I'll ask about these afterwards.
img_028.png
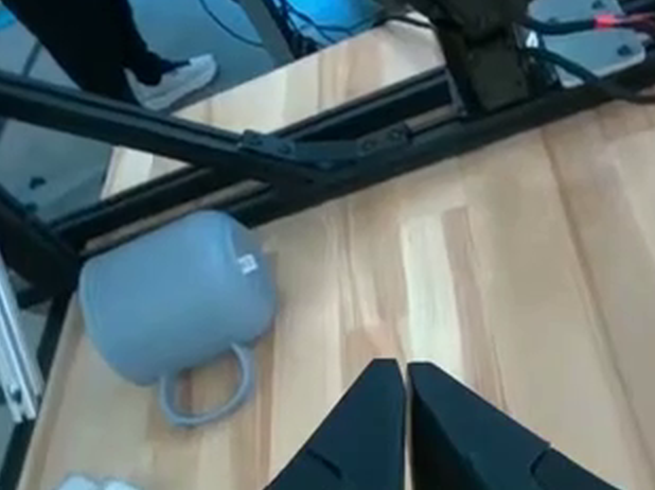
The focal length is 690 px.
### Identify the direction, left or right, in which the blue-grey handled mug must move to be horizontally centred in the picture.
Right

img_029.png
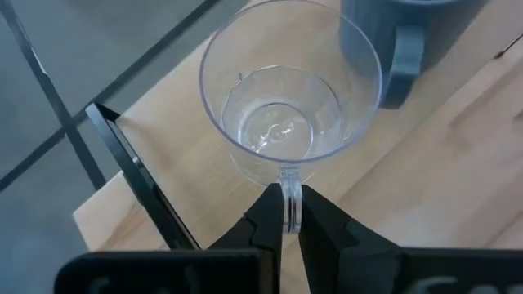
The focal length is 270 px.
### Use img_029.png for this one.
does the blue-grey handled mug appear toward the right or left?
Right

